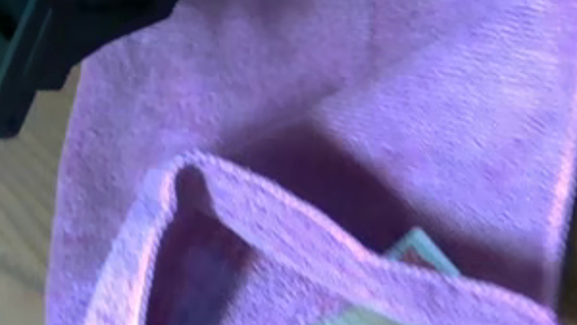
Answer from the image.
Could you check if the point at (291, 237) is closer to the camera than 27 centimetres? Return a boolean. -> True
depth of the point at (556, 304)
Use cm. -> 20 centimetres.
Report the point-to-point distance between the point at (556, 304) and the point at (347, 306). Use cm. -> 7 centimetres.
How far does the point at (495, 156) sit from the point at (291, 237) (cm)? -> 7 centimetres.
Give me the range from the camera to the point at (347, 306). Use cm. -> 22 centimetres.
checking depth order, the point at (495, 156) or the point at (10, 322) nearer the camera? -> The point at (495, 156).
